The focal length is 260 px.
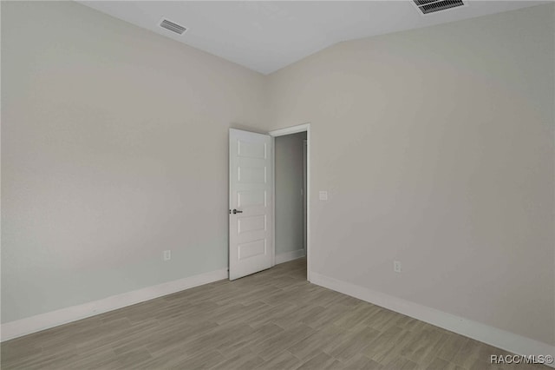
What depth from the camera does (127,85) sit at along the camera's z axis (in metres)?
3.05

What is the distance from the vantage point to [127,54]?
305 centimetres

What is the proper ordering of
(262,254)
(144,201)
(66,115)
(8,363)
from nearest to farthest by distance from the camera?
(8,363) → (66,115) → (144,201) → (262,254)

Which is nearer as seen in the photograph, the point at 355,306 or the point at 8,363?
the point at 8,363

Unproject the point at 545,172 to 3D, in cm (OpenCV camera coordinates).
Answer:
(215, -10, 211)

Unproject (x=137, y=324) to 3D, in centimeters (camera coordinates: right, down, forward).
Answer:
(-140, 139, 263)

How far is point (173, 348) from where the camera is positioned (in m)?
2.24

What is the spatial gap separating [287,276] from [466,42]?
139 inches

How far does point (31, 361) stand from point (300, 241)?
388 centimetres

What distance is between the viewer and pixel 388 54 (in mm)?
3021

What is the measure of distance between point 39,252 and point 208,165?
2.01 meters

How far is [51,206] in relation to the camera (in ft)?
8.45

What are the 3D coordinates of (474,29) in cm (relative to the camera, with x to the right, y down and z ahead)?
(183, -143, 243)

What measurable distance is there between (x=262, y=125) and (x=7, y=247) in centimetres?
338

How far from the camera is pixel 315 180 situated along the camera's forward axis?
3779 millimetres

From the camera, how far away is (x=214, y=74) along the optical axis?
383cm

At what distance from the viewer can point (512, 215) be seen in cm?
226

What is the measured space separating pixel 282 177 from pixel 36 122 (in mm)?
3310

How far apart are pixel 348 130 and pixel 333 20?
1.25m

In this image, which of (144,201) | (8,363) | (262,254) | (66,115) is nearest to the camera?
(8,363)

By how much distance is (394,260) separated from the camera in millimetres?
2967

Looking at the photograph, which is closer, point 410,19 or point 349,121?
point 410,19

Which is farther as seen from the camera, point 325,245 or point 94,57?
point 325,245
